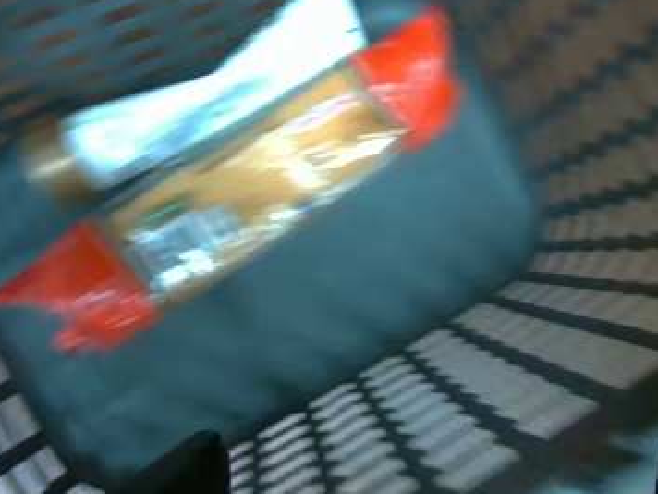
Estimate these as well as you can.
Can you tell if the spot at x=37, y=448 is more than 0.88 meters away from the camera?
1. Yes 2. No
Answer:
2
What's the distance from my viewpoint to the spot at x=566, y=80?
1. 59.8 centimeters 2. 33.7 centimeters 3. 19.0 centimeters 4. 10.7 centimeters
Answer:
2
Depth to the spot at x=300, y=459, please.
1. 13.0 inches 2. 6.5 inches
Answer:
1
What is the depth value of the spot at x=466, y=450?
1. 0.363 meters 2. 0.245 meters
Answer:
2
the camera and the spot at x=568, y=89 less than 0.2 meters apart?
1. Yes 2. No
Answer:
2
